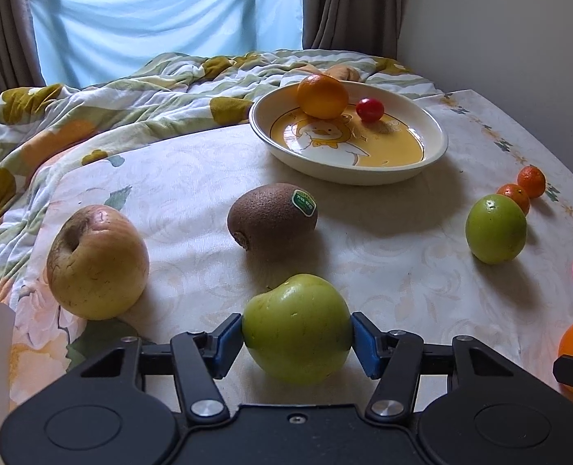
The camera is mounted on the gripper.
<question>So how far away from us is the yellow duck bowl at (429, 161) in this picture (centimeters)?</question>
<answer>22.8 centimeters</answer>
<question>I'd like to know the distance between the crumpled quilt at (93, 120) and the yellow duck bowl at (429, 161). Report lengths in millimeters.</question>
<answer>828 millimeters</answer>
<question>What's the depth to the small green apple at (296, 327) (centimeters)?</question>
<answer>11.8 centimeters</answer>
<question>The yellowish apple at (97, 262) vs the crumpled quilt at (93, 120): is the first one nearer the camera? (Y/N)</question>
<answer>Y</answer>
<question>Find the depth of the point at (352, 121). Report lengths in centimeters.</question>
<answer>32.9 centimeters</answer>
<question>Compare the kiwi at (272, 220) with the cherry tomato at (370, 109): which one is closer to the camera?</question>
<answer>The kiwi</answer>
